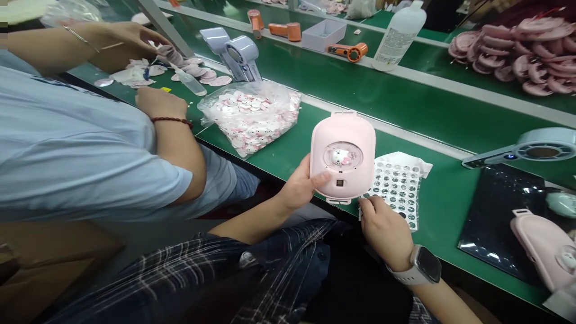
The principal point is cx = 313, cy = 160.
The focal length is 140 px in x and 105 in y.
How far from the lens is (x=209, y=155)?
444 mm

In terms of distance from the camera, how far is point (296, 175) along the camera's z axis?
221 mm

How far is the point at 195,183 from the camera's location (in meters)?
0.284

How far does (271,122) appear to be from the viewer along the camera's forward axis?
13.35 inches

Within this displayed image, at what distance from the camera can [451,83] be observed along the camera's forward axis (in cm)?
53.5

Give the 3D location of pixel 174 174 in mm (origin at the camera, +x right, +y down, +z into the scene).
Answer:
(-237, 32, 239)

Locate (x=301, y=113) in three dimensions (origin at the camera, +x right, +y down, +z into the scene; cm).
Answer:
(-3.4, -19.0, 42.7)

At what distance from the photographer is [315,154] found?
0.218 meters

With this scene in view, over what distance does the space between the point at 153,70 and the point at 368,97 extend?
844 millimetres

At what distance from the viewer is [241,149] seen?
342 mm

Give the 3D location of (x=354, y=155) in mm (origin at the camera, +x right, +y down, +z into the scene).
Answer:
(60, -10, 202)

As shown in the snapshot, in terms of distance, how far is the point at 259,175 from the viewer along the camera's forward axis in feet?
1.751

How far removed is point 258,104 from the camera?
39.8 centimetres

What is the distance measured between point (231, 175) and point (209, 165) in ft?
0.249

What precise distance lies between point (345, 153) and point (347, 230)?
0.373 metres
